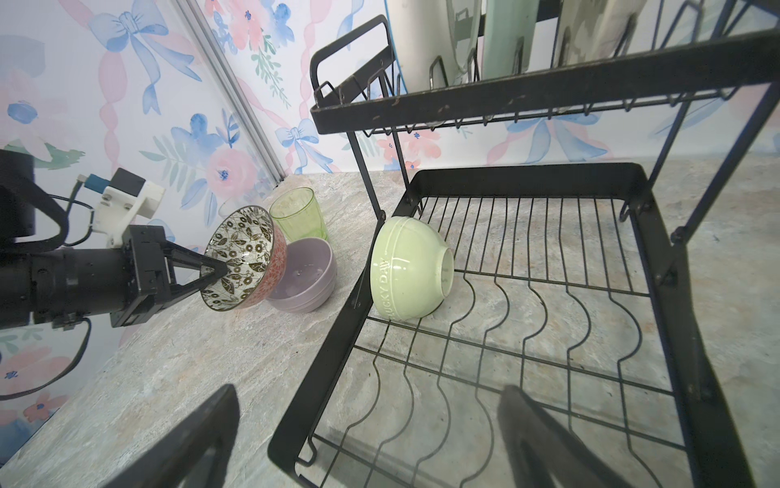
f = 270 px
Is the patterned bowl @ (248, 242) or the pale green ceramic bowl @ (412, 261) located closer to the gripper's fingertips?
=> The pale green ceramic bowl.
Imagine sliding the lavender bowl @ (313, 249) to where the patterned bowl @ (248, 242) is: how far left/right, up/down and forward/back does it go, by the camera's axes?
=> Left by 78 mm, up by 10 mm, back by 52 mm.
